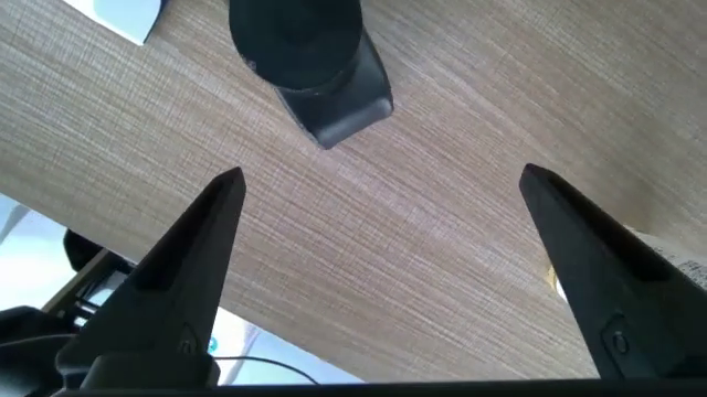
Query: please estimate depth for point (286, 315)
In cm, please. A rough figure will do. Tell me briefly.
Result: From the viewpoint of this photo, point (286, 315) is 25 cm away.
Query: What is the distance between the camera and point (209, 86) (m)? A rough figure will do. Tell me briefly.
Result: In this image, the depth of point (209, 86) is roughly 0.21 m.
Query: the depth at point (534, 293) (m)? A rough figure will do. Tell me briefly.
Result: The camera sees point (534, 293) at a depth of 0.25 m.
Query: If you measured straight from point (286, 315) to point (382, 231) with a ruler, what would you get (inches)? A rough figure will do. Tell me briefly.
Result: Taking depth into account, point (286, 315) and point (382, 231) are 3 in apart.
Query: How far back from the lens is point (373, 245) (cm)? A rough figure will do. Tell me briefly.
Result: The depth of point (373, 245) is 24 cm.
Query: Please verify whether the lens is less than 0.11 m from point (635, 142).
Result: No
